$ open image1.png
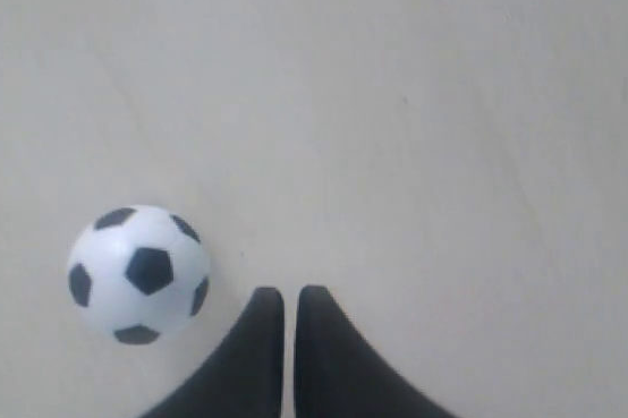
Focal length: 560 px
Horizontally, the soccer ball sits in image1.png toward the left.
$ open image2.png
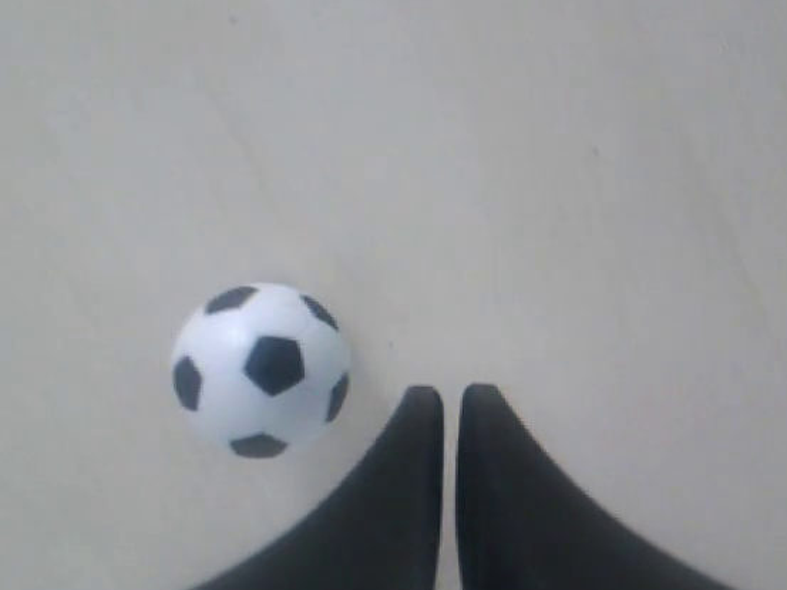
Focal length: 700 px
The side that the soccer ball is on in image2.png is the left.
